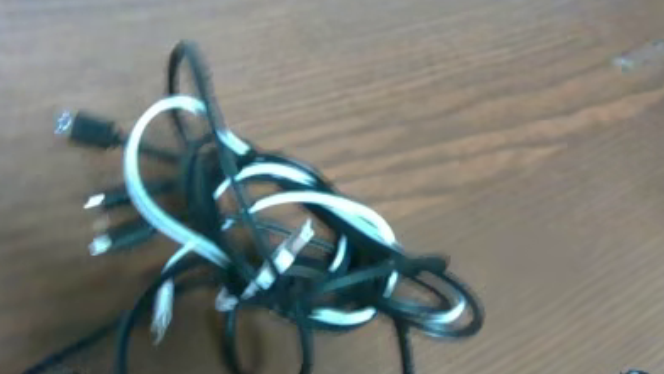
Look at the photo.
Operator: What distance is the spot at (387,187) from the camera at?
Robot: 30.9 cm
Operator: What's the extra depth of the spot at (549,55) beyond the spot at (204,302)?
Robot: 15.3 cm
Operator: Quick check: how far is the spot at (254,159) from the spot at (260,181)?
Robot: 1.5 cm
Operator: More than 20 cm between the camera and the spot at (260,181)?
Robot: yes
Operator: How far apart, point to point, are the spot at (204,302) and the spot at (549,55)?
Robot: 30.7 cm
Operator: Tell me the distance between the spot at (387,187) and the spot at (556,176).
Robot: 11.5 cm
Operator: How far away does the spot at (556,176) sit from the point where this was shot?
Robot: 34.1 cm
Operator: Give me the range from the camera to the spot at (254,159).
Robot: 27.9 cm
